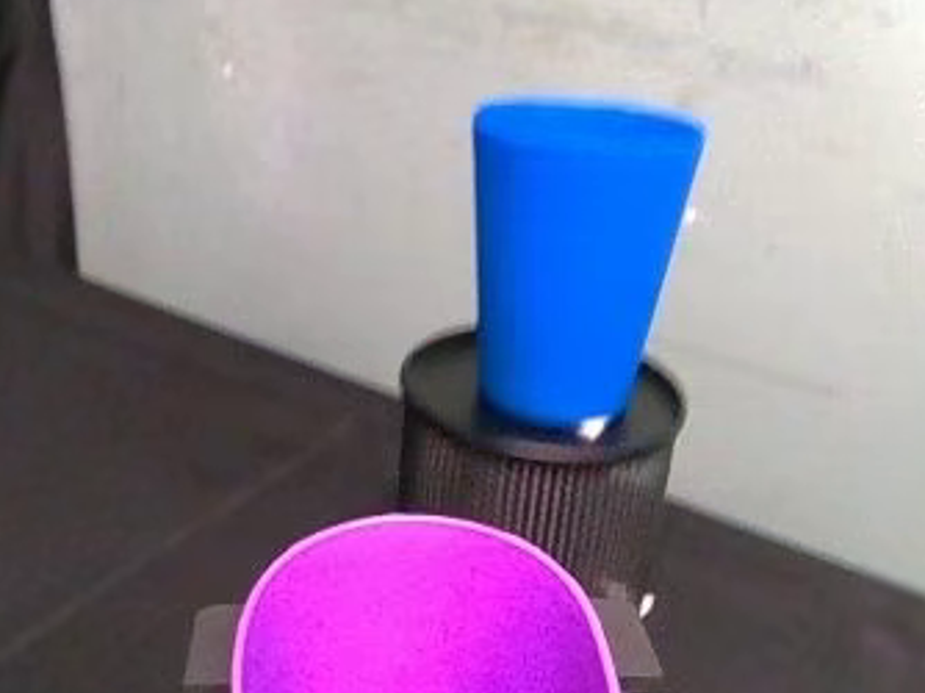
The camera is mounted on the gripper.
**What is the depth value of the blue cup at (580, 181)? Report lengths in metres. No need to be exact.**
0.28 m

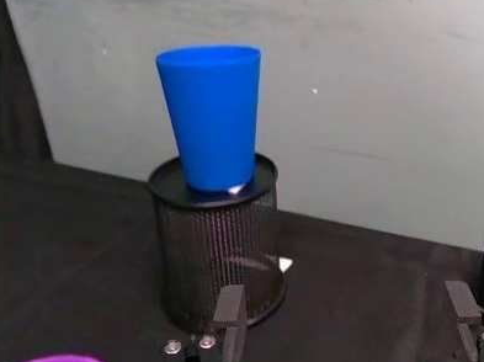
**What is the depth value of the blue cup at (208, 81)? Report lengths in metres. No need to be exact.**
0.27 m

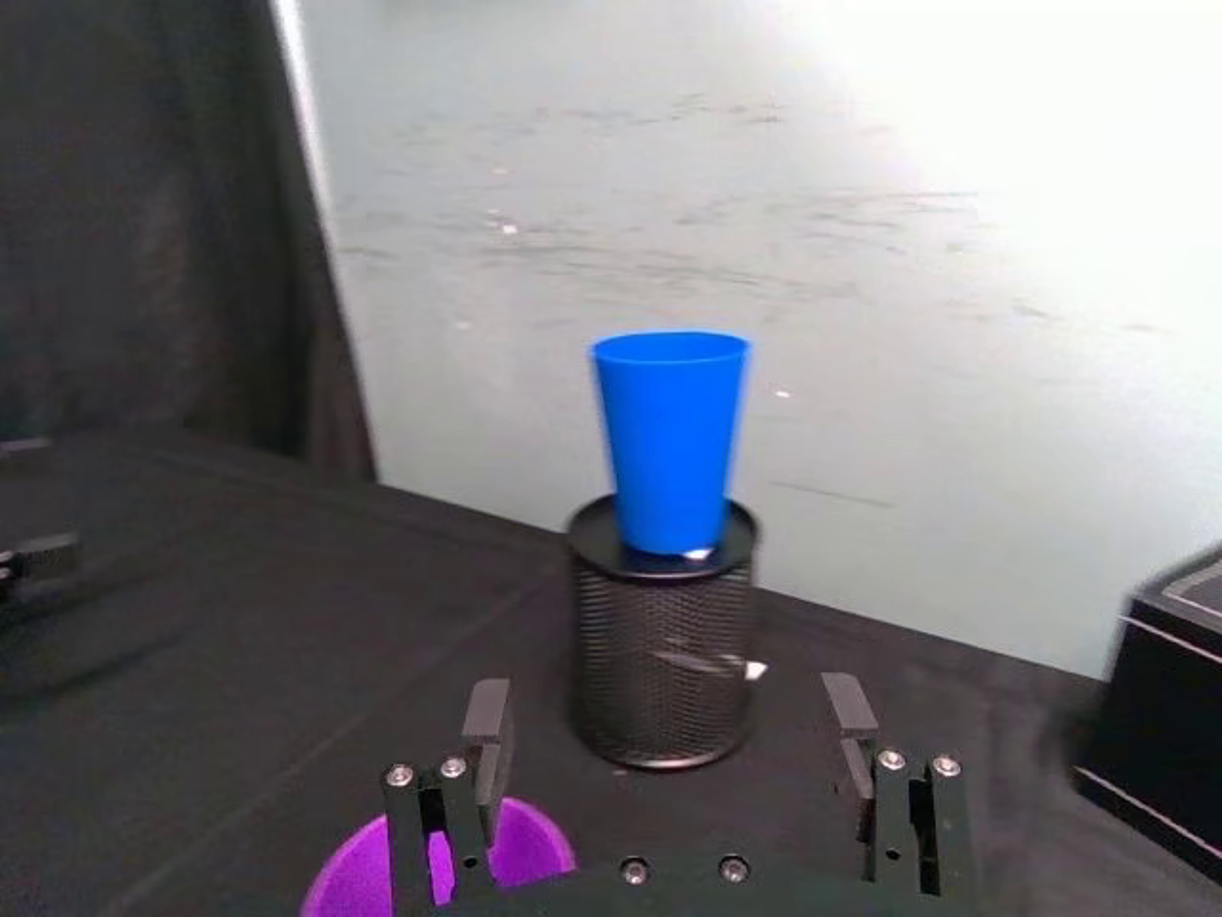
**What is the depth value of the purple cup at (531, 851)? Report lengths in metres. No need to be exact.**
0.20 m

